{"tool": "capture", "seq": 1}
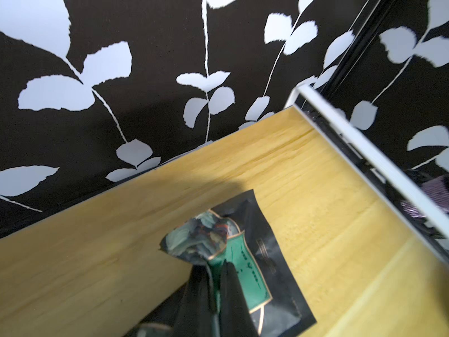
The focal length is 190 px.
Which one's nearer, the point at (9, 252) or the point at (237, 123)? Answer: The point at (9, 252) is nearer.
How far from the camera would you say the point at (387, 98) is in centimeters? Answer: 54.5 centimeters or so.
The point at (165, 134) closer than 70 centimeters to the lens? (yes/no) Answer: yes
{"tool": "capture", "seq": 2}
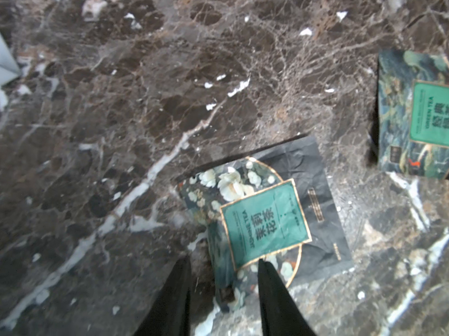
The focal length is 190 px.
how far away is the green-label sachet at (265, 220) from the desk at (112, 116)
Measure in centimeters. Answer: approx 11.0 centimeters
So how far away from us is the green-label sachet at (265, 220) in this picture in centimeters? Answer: It's about 11.4 centimeters away.
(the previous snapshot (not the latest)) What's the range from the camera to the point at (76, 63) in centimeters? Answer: Around 25.4 centimeters.
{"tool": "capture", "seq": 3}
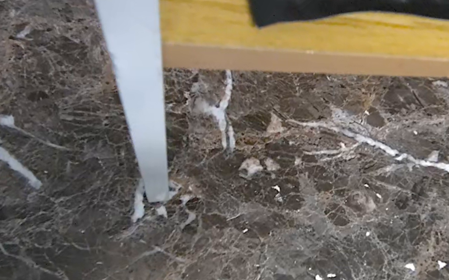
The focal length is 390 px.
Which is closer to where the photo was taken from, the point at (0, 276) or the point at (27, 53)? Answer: The point at (0, 276), by the look of it.
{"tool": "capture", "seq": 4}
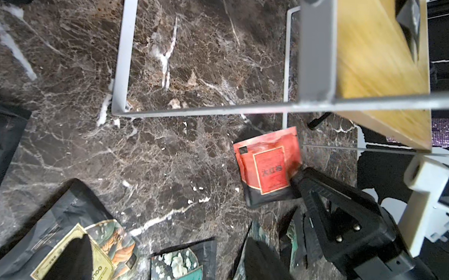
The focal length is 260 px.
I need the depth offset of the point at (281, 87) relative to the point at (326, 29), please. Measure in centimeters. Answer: by 32.1 centimeters
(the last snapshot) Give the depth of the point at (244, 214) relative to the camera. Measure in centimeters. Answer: About 34.1 centimeters.
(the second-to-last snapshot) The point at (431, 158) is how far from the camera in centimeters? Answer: It's about 29.1 centimeters away.
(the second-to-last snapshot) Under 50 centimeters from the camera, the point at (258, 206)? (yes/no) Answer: yes
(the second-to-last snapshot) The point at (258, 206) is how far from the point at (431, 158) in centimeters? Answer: Close to 15.3 centimeters.
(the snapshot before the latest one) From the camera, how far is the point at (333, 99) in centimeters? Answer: The point at (333, 99) sits about 29.6 centimeters away.
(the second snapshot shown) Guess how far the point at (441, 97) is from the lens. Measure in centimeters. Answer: The point at (441, 97) sits about 11.8 centimeters away.
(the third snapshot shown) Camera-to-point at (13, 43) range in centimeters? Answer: Maybe 27.5 centimeters.
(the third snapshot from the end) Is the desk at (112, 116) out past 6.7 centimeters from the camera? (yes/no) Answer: yes
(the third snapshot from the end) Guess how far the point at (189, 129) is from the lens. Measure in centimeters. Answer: 11.9 centimeters from the camera.
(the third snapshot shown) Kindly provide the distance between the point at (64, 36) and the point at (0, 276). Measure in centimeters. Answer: Estimated: 14.0 centimeters.
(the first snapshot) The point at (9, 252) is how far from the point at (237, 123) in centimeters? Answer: It's about 52.4 centimeters.
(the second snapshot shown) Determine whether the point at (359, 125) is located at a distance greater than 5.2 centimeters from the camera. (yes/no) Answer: yes
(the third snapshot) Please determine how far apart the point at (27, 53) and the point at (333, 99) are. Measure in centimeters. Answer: roughly 20.3 centimeters
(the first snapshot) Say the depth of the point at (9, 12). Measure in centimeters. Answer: I'd say 19.1 centimeters.
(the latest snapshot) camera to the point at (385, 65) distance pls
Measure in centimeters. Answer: About 14.9 centimeters.
